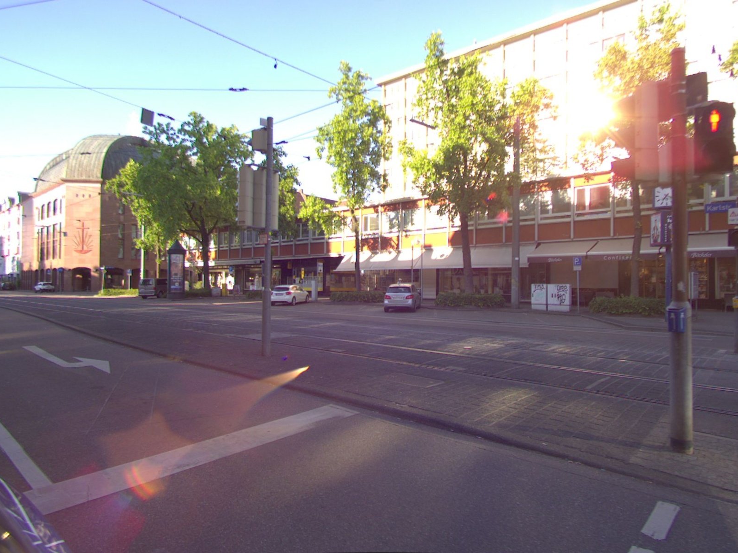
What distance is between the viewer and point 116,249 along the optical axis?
71.1 meters

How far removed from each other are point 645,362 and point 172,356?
29.6 feet

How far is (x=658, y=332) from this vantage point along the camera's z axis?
52.4 feet

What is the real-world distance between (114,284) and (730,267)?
81.2 m

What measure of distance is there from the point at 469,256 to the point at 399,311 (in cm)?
605

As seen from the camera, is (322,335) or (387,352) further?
(322,335)

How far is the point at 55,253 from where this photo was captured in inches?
2900

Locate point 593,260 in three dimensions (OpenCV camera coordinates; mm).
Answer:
(12246, -839, 24743)

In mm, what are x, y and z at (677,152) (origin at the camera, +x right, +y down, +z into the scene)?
(2709, -1060, 3953)

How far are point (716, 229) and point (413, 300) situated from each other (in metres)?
15.8

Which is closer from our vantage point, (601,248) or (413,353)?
(413,353)

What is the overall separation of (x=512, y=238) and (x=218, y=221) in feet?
98.8

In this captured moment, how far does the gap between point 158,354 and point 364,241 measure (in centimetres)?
3082

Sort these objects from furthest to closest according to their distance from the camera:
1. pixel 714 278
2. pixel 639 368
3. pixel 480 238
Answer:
pixel 480 238
pixel 714 278
pixel 639 368

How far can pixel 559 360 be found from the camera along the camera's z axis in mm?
8543

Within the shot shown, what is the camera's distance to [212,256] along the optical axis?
5515 cm

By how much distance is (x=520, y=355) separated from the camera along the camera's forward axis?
954cm

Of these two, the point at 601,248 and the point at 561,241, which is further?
the point at 561,241

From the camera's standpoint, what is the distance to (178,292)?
42.3m

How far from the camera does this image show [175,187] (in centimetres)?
4203

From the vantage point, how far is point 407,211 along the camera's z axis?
119 feet

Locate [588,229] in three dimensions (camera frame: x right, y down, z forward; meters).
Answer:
(13.07, -2.71, 27.04)

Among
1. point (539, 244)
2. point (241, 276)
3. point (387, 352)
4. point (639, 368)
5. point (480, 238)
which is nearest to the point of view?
point (639, 368)
